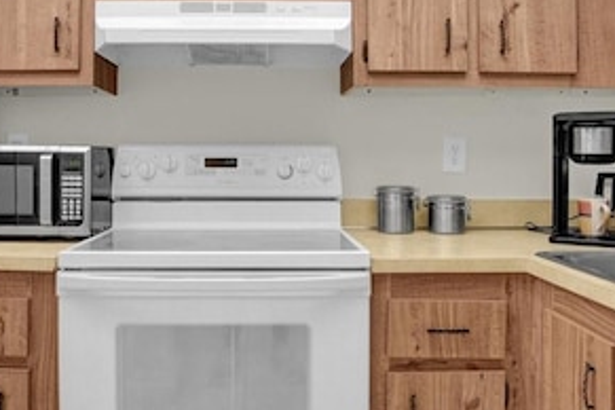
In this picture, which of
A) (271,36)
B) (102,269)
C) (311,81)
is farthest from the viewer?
(311,81)

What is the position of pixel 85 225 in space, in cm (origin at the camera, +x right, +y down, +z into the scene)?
(-68, 6, 213)

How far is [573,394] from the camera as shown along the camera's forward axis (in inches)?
64.4

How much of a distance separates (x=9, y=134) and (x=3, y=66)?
14.9 inches

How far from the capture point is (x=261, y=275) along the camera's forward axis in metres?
1.81

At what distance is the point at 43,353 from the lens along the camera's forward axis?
1840 millimetres

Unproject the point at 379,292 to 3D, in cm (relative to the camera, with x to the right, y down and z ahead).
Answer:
(18, 23, 187)

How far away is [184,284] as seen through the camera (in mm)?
1786

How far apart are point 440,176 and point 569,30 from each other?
0.65 meters

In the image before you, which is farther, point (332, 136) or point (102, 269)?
point (332, 136)

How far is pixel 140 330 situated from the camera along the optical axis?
1811 millimetres

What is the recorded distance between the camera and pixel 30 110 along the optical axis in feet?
8.12

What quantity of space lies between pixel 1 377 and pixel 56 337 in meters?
0.18

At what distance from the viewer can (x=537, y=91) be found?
8.29 feet

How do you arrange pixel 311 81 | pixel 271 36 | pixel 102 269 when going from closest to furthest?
pixel 102 269 < pixel 271 36 < pixel 311 81

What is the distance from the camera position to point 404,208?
238 centimetres

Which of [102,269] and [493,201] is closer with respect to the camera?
[102,269]

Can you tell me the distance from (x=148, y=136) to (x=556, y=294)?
4.80 feet

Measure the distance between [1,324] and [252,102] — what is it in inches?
44.6

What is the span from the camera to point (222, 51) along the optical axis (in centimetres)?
226

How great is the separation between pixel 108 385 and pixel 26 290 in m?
0.33

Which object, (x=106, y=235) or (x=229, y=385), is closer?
(x=229, y=385)

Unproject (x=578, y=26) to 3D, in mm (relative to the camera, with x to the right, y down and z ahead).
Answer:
(860, -573, 2272)
